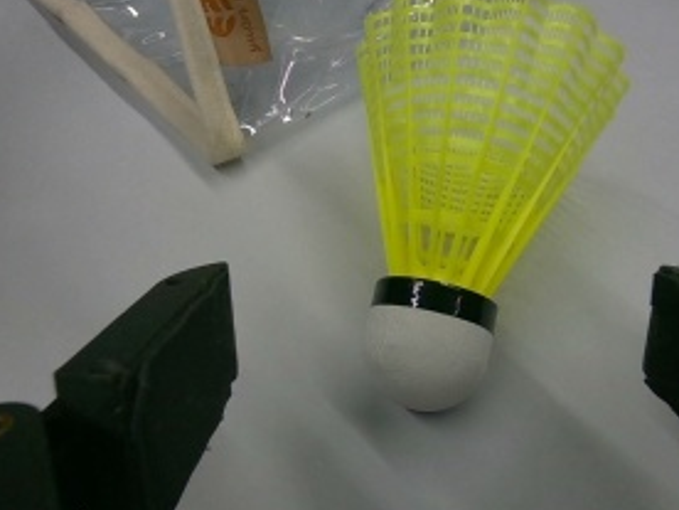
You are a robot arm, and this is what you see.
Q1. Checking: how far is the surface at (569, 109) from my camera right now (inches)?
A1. 4.1 in

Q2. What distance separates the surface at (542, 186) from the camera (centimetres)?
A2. 10.6 cm

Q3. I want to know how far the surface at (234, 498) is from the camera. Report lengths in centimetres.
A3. 11.1 cm

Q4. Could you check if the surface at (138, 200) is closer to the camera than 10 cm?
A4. no

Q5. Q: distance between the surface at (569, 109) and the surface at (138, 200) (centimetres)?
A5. 11.9 cm

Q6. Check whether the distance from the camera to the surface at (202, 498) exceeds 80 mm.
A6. yes

